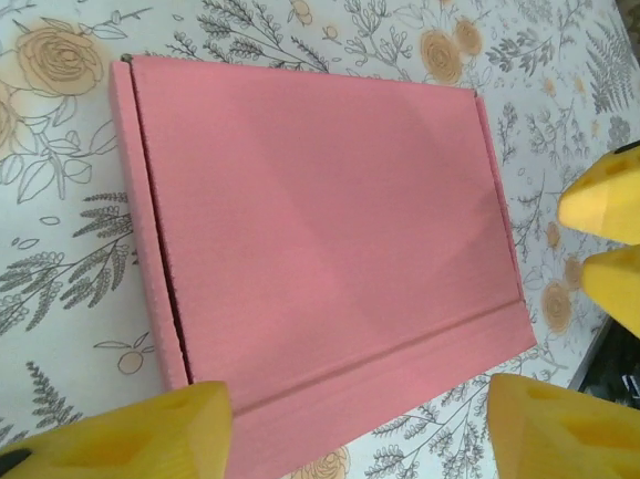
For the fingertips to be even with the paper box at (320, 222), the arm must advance 9.8 cm.
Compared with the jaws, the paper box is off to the left.
